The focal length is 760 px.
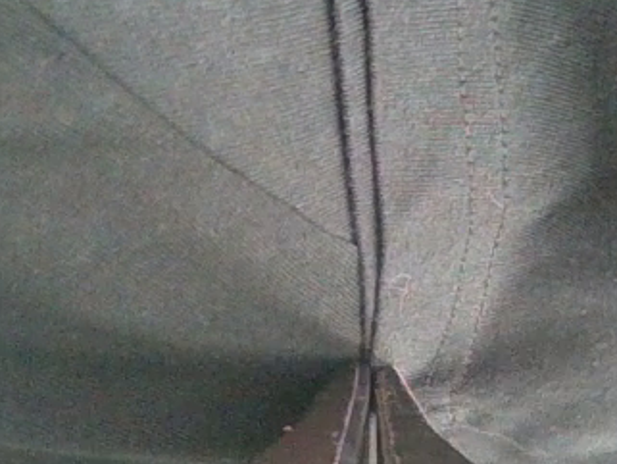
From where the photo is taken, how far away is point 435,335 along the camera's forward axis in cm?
14.6

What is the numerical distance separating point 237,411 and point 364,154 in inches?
2.02

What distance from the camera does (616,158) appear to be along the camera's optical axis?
0.129 m

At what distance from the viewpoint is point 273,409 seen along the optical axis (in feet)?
0.450

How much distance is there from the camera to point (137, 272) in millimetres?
116

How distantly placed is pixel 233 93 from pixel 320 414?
47 millimetres

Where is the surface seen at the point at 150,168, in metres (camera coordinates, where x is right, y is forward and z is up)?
(-0.022, 0.110, 0.009)

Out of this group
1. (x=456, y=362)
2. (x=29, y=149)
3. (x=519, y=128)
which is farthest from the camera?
(x=456, y=362)

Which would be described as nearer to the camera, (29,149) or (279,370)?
(29,149)

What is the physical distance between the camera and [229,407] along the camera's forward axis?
13.3 cm

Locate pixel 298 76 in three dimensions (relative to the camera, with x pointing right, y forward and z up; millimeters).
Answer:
(-1, 110, 22)

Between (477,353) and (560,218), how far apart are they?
34 millimetres

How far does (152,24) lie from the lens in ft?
0.326

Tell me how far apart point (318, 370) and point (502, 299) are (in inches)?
1.58

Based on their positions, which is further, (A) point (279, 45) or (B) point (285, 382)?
(B) point (285, 382)

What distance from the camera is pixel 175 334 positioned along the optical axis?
123 millimetres

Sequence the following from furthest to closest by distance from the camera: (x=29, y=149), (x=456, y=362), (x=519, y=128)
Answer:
1. (x=456, y=362)
2. (x=519, y=128)
3. (x=29, y=149)

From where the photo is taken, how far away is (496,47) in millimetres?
118

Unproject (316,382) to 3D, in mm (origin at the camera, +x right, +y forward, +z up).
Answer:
(2, 138, -28)

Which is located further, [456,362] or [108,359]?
[456,362]

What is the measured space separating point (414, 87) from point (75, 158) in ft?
0.165

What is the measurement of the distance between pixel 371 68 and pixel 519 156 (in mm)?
34

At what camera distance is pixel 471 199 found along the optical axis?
0.131 meters
